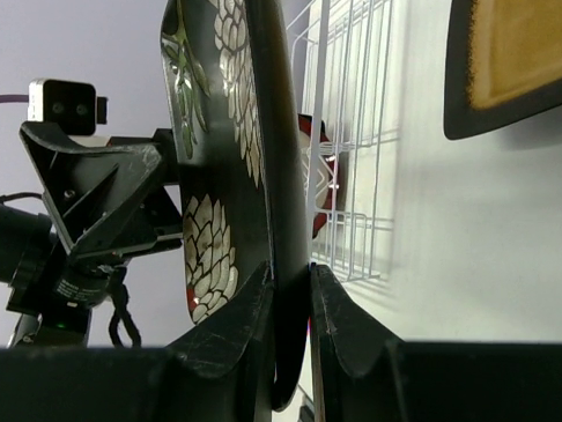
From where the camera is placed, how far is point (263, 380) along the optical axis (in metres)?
0.087

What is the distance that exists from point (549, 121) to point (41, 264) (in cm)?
39.6

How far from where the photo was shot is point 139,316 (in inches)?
33.21

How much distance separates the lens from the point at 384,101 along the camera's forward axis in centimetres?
58.2

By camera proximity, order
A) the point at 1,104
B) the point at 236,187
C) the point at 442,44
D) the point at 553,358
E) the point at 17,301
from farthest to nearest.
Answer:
the point at 1,104 → the point at 442,44 → the point at 17,301 → the point at 236,187 → the point at 553,358

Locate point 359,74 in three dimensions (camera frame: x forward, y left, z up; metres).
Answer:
(0.654, -0.113, 0.198)

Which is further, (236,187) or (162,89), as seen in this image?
(162,89)

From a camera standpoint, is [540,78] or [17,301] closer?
[540,78]

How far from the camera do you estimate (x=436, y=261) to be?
1.502ft

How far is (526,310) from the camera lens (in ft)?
1.138

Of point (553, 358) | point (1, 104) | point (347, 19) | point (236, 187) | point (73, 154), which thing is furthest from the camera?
point (1, 104)

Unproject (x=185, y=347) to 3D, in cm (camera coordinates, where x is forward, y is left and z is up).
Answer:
(7.7, 1.6, -2.3)

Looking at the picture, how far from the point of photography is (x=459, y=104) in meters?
0.369

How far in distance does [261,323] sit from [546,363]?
64 millimetres

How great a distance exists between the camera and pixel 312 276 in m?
0.123

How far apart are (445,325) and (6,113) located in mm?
746

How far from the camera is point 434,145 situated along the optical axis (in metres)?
0.475

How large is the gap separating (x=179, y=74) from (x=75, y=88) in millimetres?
140

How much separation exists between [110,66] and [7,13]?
6.90 inches

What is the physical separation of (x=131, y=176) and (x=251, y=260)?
9.6 cm

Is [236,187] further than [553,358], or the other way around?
[236,187]

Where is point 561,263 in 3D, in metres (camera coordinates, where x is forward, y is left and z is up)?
(0.321, -0.202, -0.037)

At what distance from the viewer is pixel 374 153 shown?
59.8 cm
